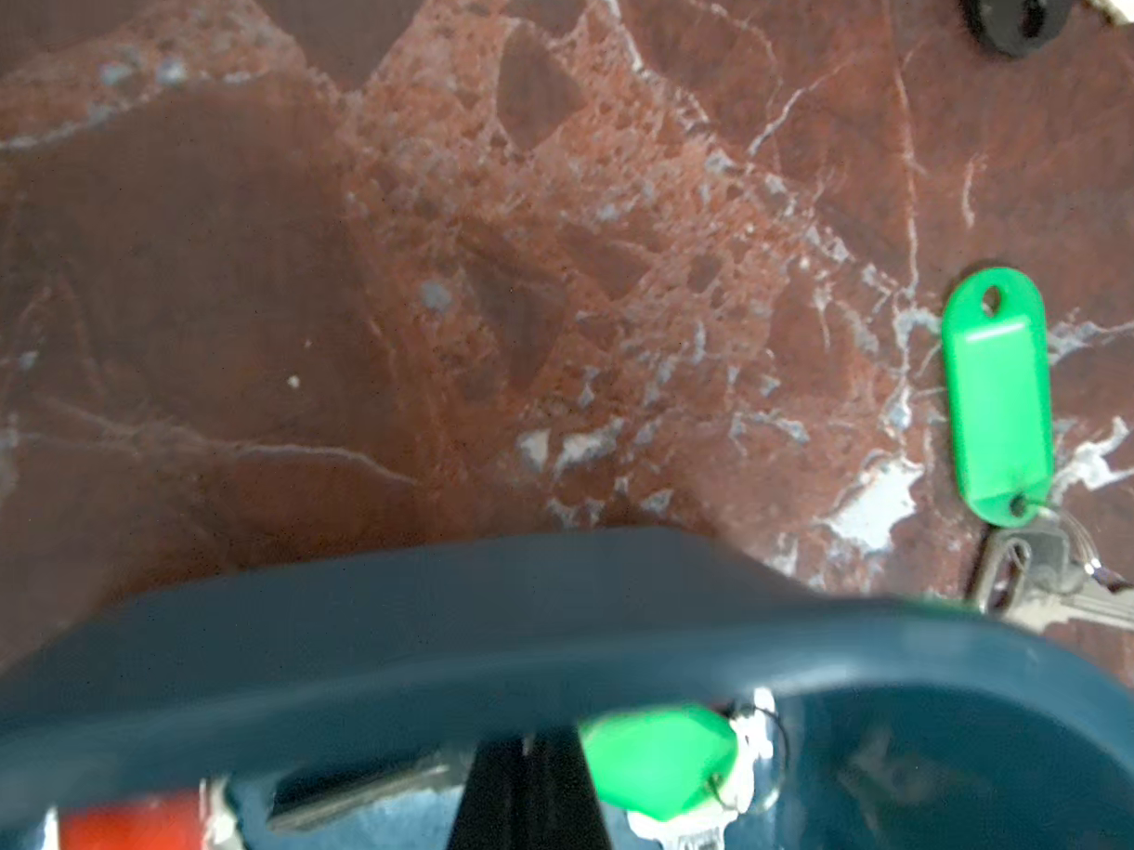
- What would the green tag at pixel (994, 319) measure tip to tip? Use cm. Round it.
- That's around 5 centimeters.
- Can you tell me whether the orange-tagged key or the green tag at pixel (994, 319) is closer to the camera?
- The orange-tagged key, it seems.
